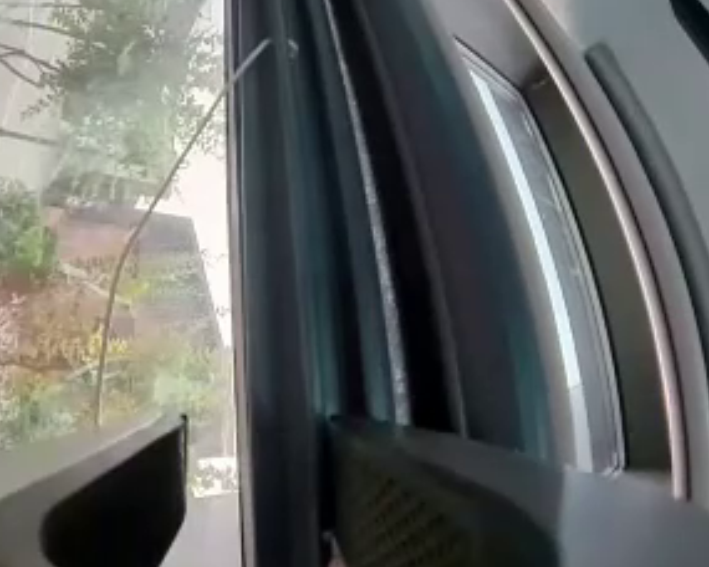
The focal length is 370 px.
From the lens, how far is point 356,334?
0.12 meters

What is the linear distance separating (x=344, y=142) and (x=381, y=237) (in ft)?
0.12

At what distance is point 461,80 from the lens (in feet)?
0.50

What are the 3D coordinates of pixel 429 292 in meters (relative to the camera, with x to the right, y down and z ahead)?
(0.026, 0.003, 0.137)

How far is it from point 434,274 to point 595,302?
2.245ft

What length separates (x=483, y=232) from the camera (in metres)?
0.13

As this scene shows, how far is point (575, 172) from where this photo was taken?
72.0cm

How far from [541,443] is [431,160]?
4.45 inches

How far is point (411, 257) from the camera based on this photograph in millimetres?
133

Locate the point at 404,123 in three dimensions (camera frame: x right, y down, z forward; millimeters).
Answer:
(21, -60, 140)

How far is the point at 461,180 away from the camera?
0.14m

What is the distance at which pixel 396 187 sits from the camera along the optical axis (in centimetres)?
13.5

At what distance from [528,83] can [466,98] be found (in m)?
0.79

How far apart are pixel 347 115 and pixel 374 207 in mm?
37

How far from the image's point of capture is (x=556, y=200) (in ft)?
2.37

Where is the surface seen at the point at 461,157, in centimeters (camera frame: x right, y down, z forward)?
(4.1, -4.6, 14.0)

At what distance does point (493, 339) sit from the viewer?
12.2cm
